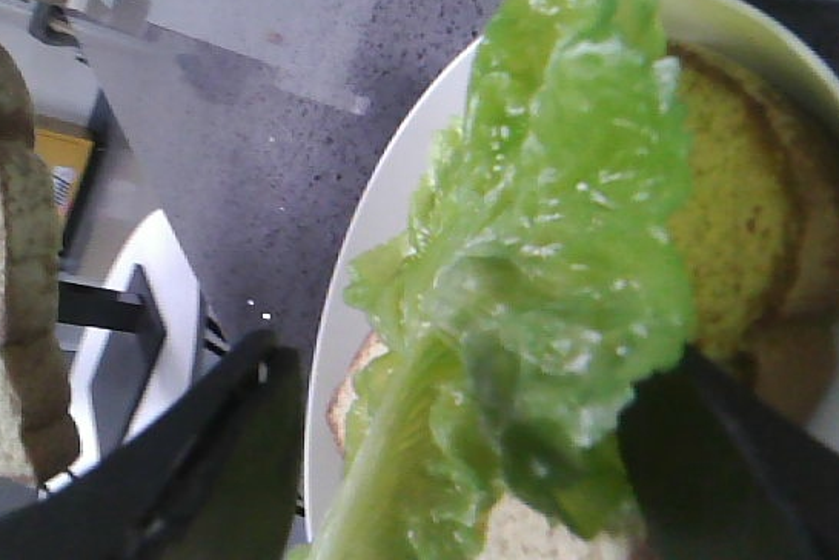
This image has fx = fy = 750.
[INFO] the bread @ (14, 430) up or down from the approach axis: down
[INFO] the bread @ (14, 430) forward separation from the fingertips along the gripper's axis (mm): 79
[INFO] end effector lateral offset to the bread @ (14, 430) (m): left 0.124
